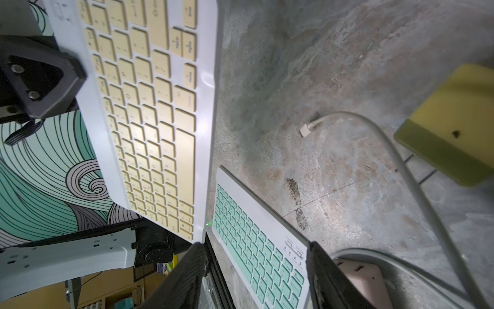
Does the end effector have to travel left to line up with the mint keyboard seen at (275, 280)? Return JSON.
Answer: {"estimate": false}
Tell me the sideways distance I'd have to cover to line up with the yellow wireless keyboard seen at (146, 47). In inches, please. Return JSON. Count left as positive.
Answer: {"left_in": 2.9}
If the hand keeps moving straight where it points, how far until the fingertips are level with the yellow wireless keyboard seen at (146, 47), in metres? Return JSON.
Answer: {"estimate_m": 0.073}
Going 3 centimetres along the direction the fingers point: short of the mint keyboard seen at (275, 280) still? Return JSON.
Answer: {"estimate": true}
